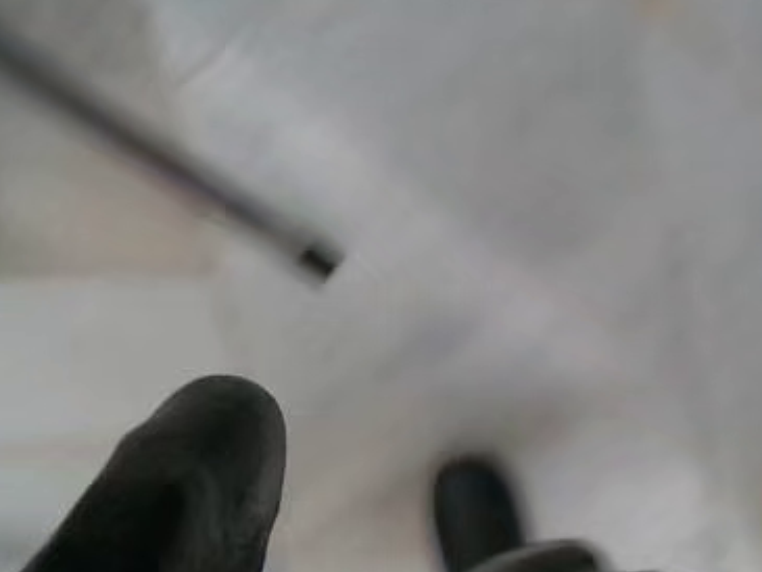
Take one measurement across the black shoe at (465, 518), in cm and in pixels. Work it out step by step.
Real size ~ 5.7 cm
Edges: (434, 528), (514, 505)
Size in the image = sqrt((514 - 434)**2 + (528 - 505)**2) = 83 px
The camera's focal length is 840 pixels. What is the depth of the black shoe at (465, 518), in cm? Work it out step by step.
Depth = focal length * real size / size in the image = 840 * 5.7 / 83 = 57.7 cm
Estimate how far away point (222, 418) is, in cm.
8.9
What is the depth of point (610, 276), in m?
0.586
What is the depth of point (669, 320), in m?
0.594
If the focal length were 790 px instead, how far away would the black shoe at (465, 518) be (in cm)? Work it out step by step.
Depth = focal length * real size / size in the image = 790 * 5.7 / 83 = 54.3 cm
